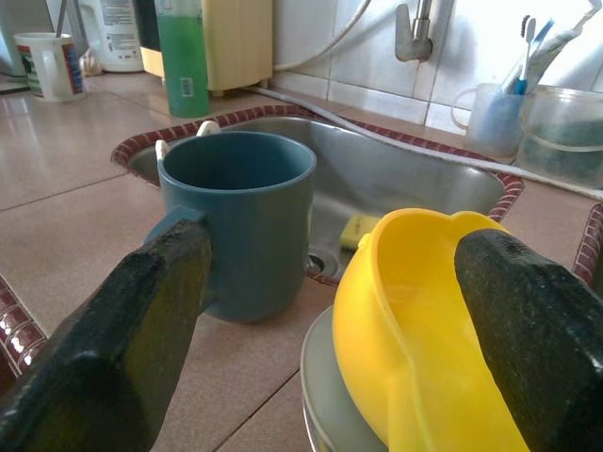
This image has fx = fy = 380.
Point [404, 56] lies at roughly 513 millimeters from the camera.
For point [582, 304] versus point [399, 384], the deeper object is point [399, 384].
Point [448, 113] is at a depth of 569 millimeters.
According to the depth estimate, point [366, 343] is 115 millimeters from the camera.
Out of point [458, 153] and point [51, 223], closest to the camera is point [51, 223].
